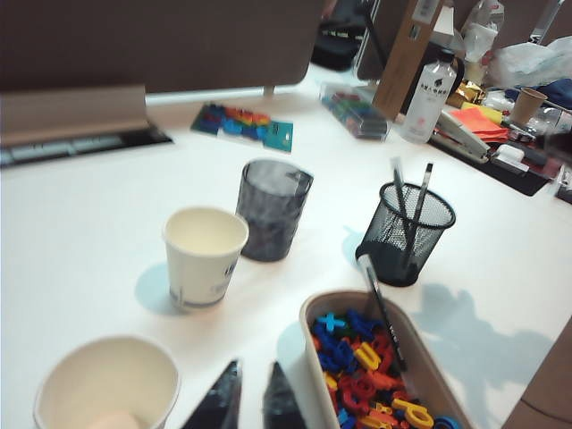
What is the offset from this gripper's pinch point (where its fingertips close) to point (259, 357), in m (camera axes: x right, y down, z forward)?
(-0.021, 0.090, 0.271)

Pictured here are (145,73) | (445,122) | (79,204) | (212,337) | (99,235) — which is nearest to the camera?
(212,337)

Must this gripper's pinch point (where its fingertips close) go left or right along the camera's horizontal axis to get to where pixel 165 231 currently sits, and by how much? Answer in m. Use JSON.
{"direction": "left", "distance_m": 0.100}

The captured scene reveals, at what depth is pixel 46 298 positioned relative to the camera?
365 mm

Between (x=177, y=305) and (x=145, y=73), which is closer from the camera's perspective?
(x=177, y=305)

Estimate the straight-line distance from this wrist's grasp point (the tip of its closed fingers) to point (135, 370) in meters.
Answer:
0.208

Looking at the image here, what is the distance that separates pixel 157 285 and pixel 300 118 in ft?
1.803

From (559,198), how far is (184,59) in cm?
78.0

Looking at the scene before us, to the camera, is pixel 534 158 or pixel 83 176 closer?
pixel 83 176

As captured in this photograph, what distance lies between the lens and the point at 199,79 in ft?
2.536

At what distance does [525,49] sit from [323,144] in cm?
111.4

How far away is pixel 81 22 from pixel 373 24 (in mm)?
644

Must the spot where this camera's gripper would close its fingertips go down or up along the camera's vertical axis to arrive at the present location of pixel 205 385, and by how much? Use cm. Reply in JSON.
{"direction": "down", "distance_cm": 10.1}

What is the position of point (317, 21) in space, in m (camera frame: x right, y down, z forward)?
(0.052, -0.422, 0.888)

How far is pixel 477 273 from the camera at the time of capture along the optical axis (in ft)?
1.818

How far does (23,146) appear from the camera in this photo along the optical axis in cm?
54.6

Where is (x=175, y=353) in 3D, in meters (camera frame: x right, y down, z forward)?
(-0.102, 0.119, 0.351)

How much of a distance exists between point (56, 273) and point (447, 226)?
1.304ft

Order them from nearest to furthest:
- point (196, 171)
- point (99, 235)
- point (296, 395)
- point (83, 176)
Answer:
1. point (296, 395)
2. point (99, 235)
3. point (83, 176)
4. point (196, 171)

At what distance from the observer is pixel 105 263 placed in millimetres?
413

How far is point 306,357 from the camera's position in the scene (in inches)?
14.92

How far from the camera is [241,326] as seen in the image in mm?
390

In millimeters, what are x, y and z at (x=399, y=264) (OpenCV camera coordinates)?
(125, 57, 479)

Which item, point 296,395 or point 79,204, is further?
point 79,204

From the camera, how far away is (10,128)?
0.557 metres

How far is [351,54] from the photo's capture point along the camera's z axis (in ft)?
4.174

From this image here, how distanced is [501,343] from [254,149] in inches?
18.14
